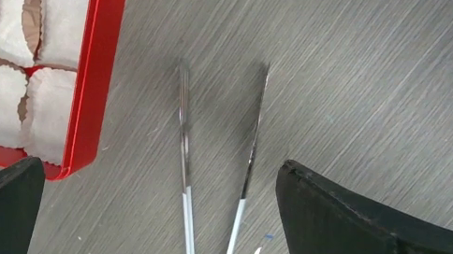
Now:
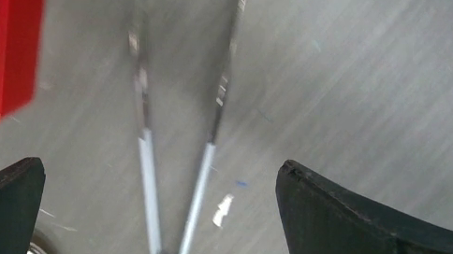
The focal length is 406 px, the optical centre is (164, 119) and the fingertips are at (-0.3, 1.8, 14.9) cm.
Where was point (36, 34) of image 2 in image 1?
[103, 104]
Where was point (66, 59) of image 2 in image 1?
[124, 127]
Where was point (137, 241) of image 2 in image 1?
out of view
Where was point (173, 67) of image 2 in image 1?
[210, 135]
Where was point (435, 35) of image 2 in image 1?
[429, 111]
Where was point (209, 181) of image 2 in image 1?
[240, 233]
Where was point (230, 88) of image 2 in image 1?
[258, 152]
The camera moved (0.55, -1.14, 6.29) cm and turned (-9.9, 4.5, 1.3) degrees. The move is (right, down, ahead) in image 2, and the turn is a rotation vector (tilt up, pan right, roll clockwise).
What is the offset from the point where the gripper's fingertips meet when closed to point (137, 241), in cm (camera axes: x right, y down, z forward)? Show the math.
Same point in image 1: out of view, so can't triangulate
Estimated depth ≈ 33.8 cm
Right of the camera = (x - centre x) * depth / focal length = (137 - 164) * 33.8 / 406 = -2.2 cm
Down from the camera = (y - centre y) * depth / focal length = (241 - 119) * 33.8 / 406 = 10.2 cm
Offset = (right, down, depth) - fingertips = (-2.2, 10.2, 33.8) - (-0.3, 1.8, 14.9) = (-1.9, 8.4, 18.9) cm
Between the fingers? no
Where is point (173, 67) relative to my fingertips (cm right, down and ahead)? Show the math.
Same point in image 1: (210, 135)
Lens distortion: small
Corrected for the turn = (210, 135) rotated by (9.9, -4.5, -1.3) degrees = (178, 64)
Disparity in x = 178 - 173 = 5 px, too small to triangulate
Estimated depth ≈ 29.0 cm
Right of the camera = (x - centre x) * depth / focal length = (173 - 164) * 29.0 / 406 = 0.6 cm
Down from the camera = (y - centre y) * depth / focal length = (67 - 119) * 29.0 / 406 = -3.7 cm
Offset = (right, down, depth) - fingertips = (0.6, -3.7, 29.0) - (-0.3, 1.8, 14.9) = (0.9, -5.5, 14.1) cm
Between the fingers? no
